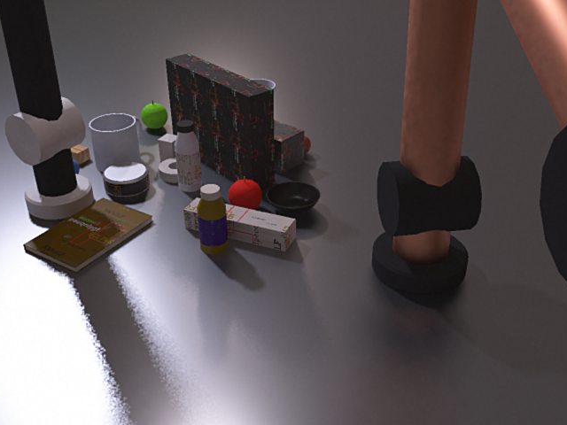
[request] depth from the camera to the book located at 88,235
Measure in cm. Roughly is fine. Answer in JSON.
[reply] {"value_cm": 110}
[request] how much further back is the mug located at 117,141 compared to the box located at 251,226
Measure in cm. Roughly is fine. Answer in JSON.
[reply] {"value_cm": 20}
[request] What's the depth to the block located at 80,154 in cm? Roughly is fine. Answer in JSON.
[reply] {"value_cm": 133}
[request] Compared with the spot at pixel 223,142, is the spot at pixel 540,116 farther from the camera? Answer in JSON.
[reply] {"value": true}
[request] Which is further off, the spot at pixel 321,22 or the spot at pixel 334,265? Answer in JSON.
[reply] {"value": "spot at pixel 321,22"}
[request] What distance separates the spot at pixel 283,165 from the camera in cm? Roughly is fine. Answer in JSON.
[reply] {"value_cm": 129}
